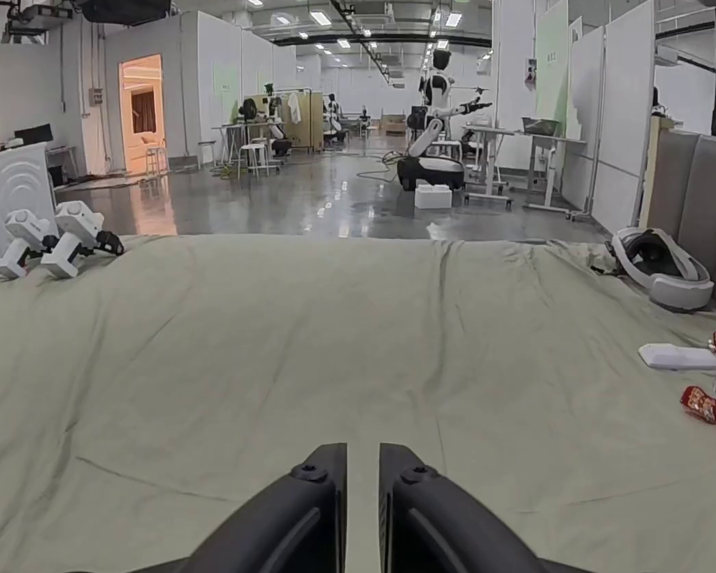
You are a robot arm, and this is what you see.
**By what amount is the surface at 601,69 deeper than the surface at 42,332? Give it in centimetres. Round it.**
~205 cm

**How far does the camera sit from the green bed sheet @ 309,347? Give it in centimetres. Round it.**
~54 cm

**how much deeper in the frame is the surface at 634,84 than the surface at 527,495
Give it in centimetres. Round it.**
~175 cm

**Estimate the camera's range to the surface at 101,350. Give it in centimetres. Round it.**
~51 cm

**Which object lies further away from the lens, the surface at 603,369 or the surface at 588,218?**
The surface at 588,218

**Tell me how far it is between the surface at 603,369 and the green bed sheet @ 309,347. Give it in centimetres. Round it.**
~42 cm

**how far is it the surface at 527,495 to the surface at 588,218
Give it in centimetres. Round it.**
~355 cm

